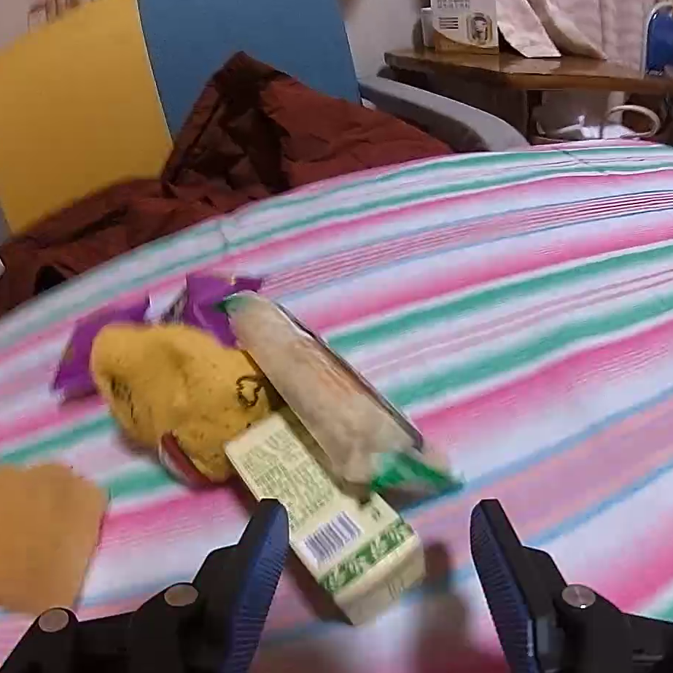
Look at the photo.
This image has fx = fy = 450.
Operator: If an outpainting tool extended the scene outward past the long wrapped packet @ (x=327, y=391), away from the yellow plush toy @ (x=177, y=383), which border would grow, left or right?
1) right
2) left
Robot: 1)
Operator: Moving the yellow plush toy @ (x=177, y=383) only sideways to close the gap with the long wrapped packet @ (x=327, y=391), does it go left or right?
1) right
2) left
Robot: 1)
